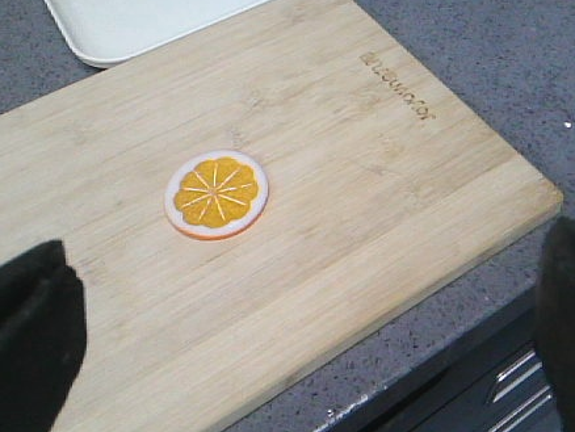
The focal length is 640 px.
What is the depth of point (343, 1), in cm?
46.0
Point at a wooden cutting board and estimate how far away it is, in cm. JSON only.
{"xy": [397, 189], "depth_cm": 35.6}
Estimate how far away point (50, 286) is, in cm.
8.9
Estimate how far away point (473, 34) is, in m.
0.445
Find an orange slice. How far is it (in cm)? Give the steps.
Location: (215, 194)
Edge pixels: (166, 194), (267, 194)
Apparent size = 267 - 166 = 101 px
Physical size ≈ 5.6 cm
Depth = focal length · physical size / apparent size = 640 · 5.6 / 101 = 35.5 cm
